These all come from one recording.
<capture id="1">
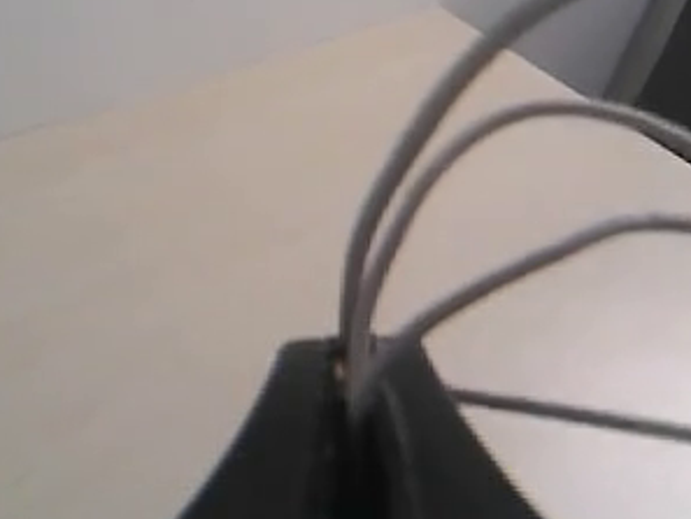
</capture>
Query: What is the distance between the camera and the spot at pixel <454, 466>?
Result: ~9.1 cm
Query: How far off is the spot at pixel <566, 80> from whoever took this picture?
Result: ~139.8 cm
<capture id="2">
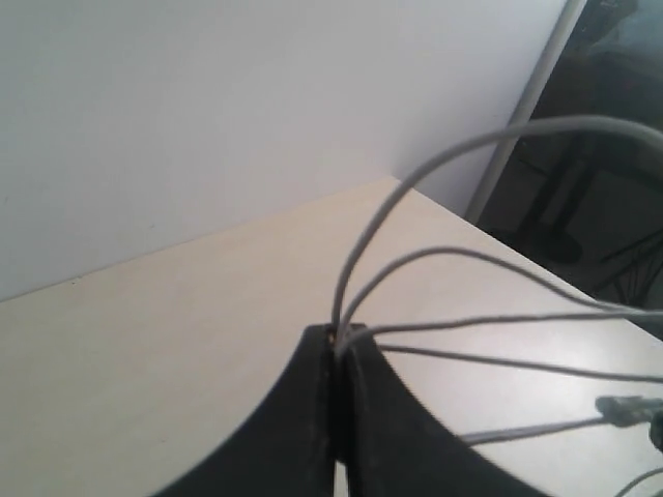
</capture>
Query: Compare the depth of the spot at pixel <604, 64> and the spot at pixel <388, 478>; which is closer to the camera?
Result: The spot at pixel <388, 478>
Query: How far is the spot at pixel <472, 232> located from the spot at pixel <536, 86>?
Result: ~58.7 cm
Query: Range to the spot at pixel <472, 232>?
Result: ~94.0 cm
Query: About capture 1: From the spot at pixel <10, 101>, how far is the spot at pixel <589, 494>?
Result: ~40.5 cm
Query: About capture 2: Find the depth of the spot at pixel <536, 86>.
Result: ~131.3 cm
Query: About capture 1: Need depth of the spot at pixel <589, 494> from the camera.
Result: ~62.6 cm
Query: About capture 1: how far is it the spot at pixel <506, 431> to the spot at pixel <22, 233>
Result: ~29.4 cm
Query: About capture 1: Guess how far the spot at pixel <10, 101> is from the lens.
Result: ~69.5 cm
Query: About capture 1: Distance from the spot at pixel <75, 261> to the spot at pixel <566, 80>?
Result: ~88.5 cm
